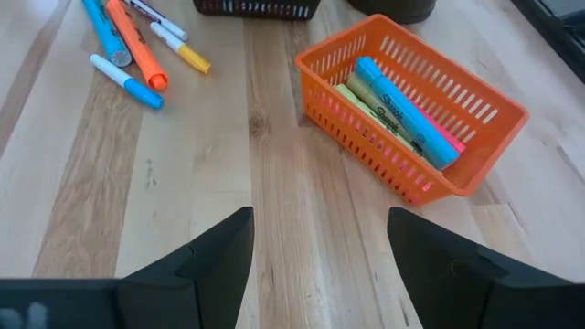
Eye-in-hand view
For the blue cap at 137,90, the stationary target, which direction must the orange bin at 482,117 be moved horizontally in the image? left
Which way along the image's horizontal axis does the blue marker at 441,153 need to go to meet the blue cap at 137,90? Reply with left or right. left
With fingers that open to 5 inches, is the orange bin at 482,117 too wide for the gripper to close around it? Yep
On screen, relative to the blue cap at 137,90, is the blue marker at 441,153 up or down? down
